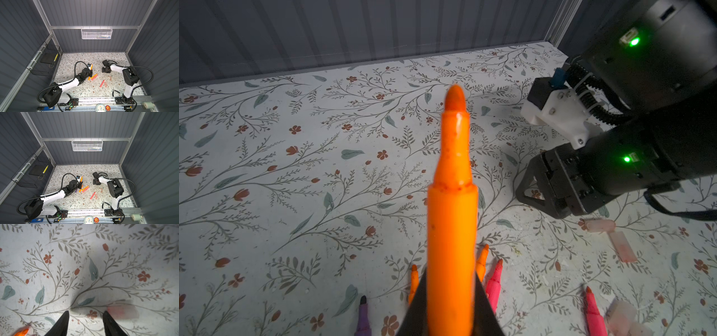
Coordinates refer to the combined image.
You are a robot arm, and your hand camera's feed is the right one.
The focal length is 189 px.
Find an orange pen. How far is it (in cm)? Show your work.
Position in the image: (452, 203)
Endpoints: (427, 210), (477, 210)
Apparent size = 477 − 427 = 50 px
Real size ≈ 1.4 cm
Depth = focal length × real size ÷ apparent size = 189 × 1.4 ÷ 50 = 5.3 cm
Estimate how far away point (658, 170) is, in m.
0.14
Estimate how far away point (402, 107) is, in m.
0.36
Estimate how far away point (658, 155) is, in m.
0.14
